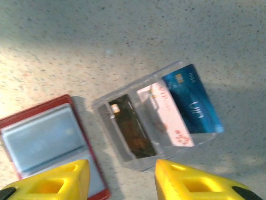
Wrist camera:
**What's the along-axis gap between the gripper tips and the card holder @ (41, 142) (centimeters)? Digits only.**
12.1

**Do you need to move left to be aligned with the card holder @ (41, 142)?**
Yep

